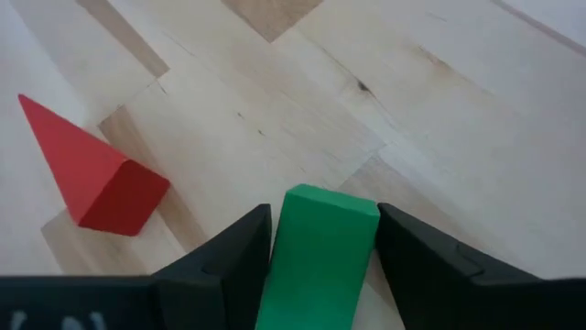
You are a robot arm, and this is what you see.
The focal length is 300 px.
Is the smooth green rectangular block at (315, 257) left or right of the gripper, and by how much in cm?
left 0.5
